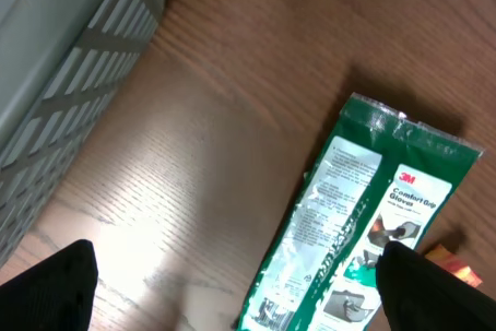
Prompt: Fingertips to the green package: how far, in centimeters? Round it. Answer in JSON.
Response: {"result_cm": 29}

